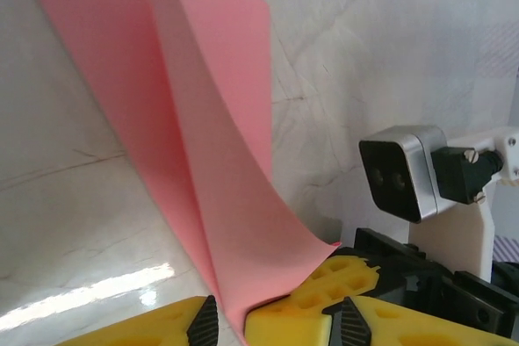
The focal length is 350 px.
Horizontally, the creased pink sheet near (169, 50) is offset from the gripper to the left.
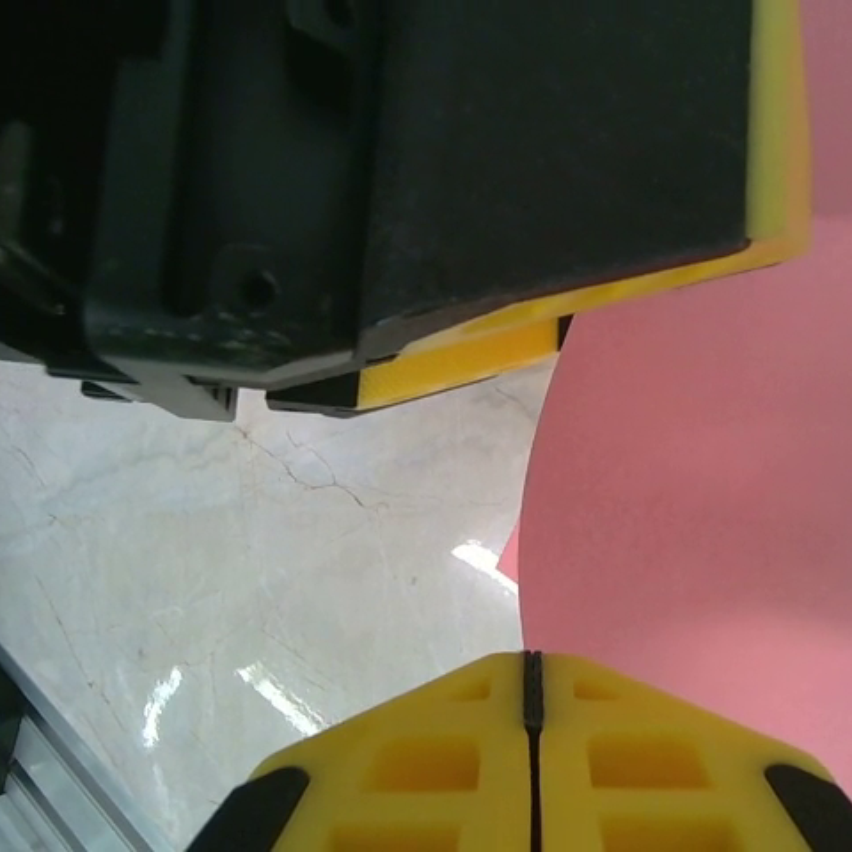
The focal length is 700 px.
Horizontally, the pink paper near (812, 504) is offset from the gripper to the right.
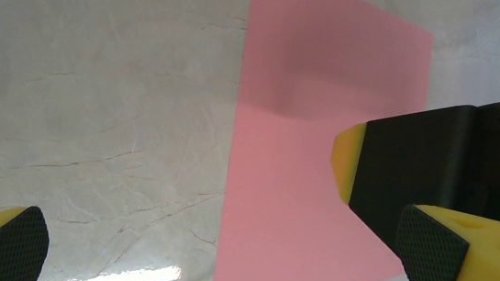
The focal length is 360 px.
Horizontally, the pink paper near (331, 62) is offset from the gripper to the right.
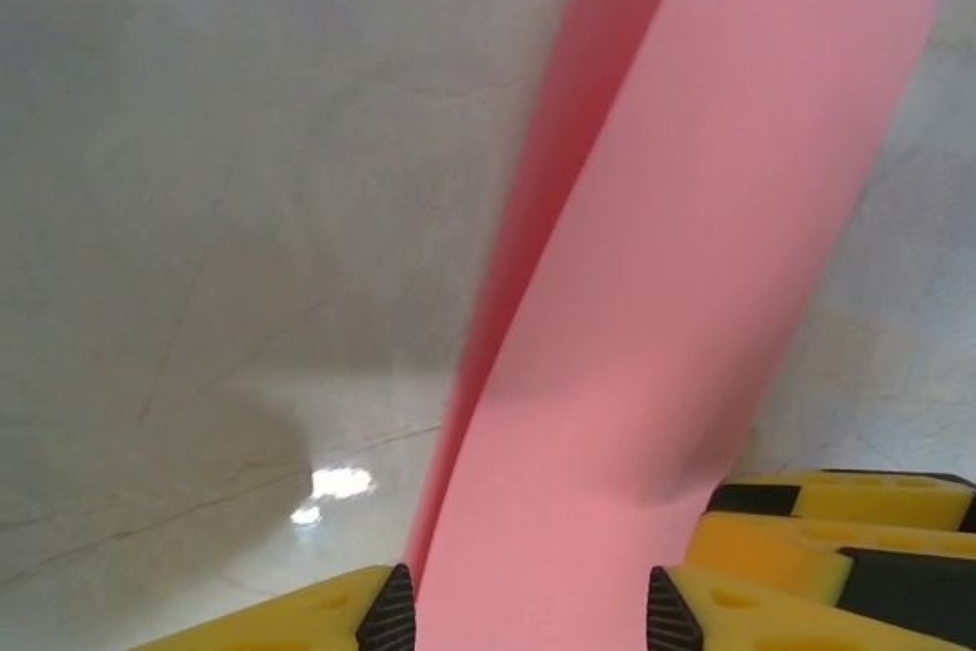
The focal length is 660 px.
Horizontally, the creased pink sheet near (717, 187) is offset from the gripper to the right.
